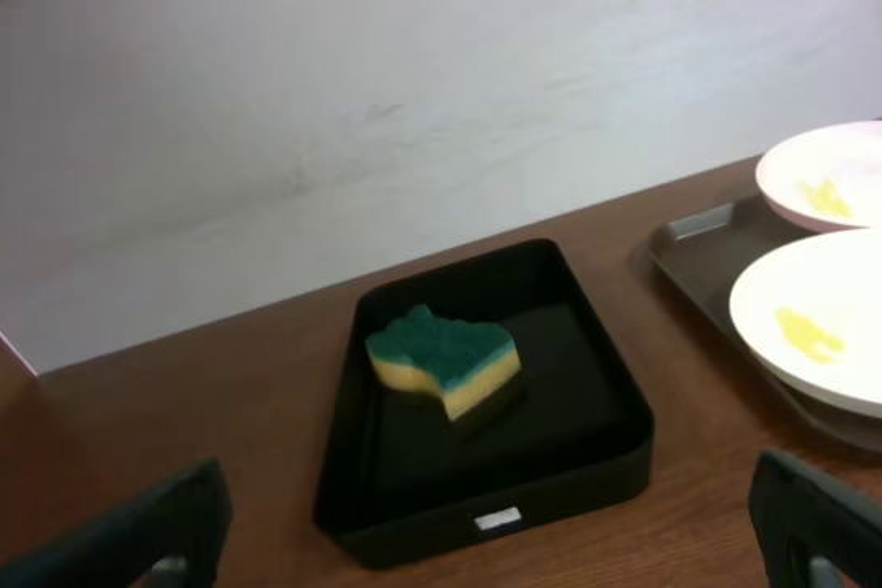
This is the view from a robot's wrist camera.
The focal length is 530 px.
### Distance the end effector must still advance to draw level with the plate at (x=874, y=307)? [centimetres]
approximately 24.0 centimetres

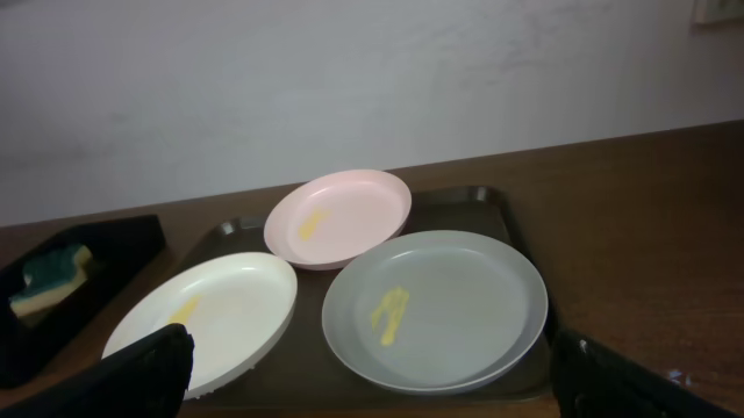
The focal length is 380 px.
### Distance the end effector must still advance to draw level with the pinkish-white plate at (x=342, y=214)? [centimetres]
approximately 38.4 centimetres

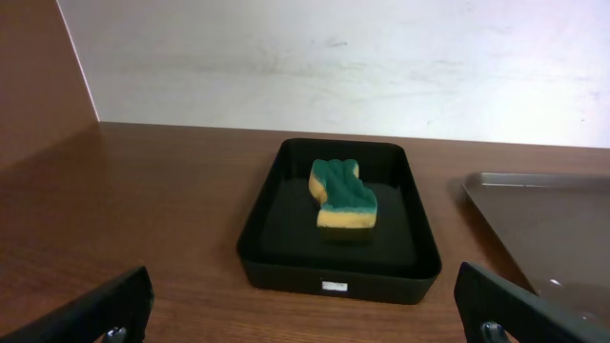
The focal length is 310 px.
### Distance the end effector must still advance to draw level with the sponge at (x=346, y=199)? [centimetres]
approximately 24.8 centimetres

